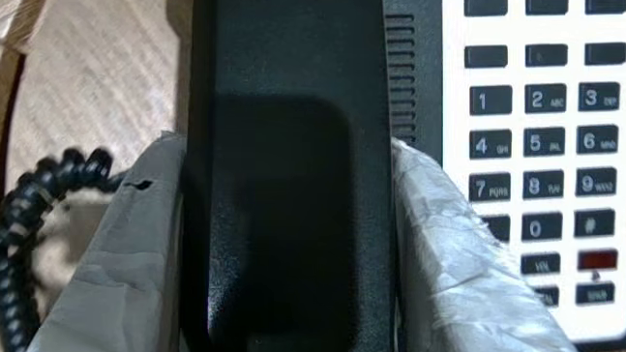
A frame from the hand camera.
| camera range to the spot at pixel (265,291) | 3.6 in. |
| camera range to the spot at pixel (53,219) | 9.3 in. |
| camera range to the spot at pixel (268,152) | 3.9 in. |
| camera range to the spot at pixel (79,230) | 9.4 in. |
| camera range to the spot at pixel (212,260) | 3.6 in. |
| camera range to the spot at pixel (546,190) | 9.1 in. |
